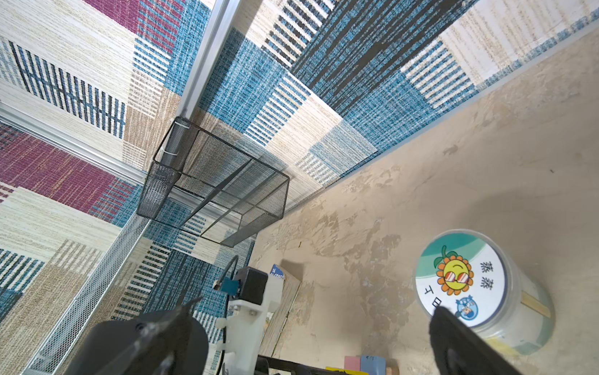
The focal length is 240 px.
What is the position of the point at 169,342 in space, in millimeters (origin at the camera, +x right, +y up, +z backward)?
(-43, -48, -84)

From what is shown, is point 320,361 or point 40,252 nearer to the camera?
point 320,361

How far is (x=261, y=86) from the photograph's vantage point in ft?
1.645

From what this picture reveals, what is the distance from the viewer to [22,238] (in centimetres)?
66.4

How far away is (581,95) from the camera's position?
10.21 inches

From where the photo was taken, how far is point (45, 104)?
2.195ft

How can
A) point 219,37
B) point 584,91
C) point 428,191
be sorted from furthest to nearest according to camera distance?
point 219,37, point 428,191, point 584,91

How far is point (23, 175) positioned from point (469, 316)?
1.038m

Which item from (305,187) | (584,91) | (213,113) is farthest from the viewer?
(305,187)

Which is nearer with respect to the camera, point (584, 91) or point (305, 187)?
point (584, 91)

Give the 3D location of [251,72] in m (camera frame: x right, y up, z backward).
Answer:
(-0.094, 0.212, -0.483)

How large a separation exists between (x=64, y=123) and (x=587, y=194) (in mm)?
1073

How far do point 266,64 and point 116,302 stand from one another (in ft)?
2.414

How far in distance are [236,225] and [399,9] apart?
0.813 m

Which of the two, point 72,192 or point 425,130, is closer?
point 425,130

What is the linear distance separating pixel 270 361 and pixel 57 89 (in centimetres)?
76.0

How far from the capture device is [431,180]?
380 mm

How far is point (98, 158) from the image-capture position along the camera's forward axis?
0.801 meters

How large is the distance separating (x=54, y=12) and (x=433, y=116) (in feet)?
2.375

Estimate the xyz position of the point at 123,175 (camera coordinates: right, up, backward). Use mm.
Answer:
(-579, 38, -840)

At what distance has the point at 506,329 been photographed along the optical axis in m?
0.179

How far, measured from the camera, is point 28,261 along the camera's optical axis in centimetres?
65.4

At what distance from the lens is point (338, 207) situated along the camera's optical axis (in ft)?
1.868
